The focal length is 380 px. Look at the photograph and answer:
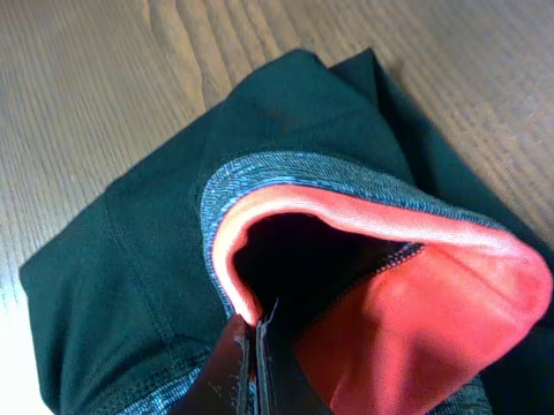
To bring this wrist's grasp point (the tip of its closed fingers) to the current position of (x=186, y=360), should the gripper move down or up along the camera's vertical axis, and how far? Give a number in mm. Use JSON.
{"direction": "down", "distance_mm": 20}

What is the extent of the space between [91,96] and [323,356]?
0.204 metres

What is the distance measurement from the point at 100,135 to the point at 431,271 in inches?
7.60

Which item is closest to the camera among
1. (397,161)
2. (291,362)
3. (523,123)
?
(291,362)

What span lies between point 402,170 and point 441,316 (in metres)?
0.054

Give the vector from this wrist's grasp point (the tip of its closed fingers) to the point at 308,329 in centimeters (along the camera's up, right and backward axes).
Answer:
(-0.6, 1.7, -3.0)

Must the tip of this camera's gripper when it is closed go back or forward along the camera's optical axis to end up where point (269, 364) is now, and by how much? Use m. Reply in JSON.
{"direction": "back", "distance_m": 0.027}

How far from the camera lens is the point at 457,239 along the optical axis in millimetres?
87

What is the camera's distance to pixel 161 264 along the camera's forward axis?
0.143 meters

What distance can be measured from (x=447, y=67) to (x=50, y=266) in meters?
0.220

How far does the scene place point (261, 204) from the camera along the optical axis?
0.078 metres

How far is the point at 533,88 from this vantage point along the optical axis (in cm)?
19.8

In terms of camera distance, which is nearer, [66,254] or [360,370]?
[360,370]

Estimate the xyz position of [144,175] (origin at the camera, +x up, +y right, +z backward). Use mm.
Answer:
(14, -58, -161)

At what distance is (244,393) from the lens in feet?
0.197

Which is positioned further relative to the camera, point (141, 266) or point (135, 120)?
point (135, 120)

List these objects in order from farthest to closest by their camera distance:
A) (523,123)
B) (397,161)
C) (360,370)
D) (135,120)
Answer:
1. (135,120)
2. (523,123)
3. (397,161)
4. (360,370)

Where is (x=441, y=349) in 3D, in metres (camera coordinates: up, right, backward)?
(-0.039, 0.044, -0.104)

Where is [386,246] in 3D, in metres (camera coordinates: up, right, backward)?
(-0.012, 0.035, -0.123)

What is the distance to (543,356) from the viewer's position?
150 mm

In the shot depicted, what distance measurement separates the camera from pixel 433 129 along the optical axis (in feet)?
0.620

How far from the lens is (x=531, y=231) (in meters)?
0.179

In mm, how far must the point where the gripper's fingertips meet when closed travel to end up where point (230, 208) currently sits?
36

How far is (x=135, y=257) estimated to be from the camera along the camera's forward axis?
0.144m

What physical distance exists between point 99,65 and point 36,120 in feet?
0.173

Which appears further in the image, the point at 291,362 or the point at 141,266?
the point at 141,266

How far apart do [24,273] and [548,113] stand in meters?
0.265
